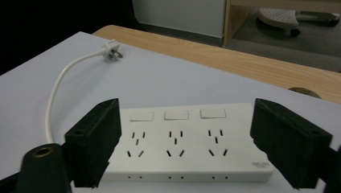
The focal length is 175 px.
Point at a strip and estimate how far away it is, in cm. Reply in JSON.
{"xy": [189, 141], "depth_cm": 19.0}
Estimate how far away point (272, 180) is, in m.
0.17
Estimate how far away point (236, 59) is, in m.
0.35
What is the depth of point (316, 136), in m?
0.06
